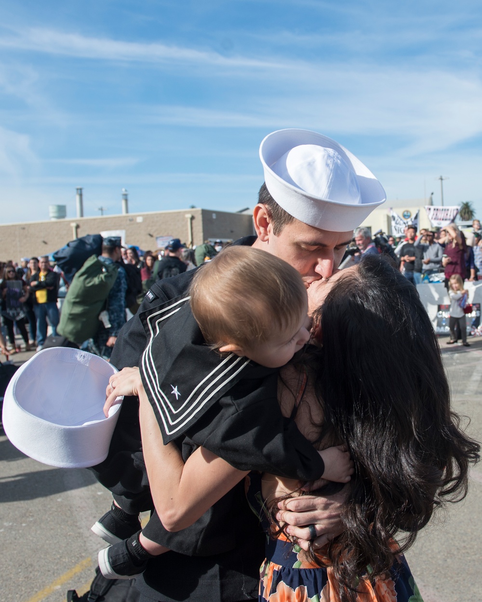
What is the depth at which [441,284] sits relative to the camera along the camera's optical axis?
9945mm

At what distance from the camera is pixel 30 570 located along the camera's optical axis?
3080mm

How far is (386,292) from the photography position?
51.4 inches

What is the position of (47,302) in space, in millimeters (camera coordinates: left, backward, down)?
(3993, -10547, 35)

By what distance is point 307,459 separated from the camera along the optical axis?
3.88ft

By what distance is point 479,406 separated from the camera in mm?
5641

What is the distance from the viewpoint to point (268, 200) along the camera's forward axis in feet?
6.52

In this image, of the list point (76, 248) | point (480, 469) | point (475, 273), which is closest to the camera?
point (480, 469)

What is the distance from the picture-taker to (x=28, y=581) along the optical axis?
2988mm

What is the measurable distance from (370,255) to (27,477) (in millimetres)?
4143

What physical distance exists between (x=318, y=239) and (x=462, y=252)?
895cm

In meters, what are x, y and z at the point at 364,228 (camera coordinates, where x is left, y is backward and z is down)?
(-2.07, -8.57, -1.22)

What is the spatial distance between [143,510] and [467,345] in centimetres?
837

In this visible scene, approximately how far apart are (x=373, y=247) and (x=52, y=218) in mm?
46513

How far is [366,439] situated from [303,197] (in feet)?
2.95

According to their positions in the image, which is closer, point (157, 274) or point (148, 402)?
point (148, 402)

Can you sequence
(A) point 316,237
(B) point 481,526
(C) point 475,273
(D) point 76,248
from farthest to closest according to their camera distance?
1. (C) point 475,273
2. (D) point 76,248
3. (B) point 481,526
4. (A) point 316,237

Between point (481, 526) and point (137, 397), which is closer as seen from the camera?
point (137, 397)

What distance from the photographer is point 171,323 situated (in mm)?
1298

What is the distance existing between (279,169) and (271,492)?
45.8 inches

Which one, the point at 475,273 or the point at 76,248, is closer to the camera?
the point at 76,248

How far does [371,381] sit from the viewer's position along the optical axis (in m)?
1.21

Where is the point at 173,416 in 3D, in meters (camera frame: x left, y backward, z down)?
(0.16, -1.21, 0.27)
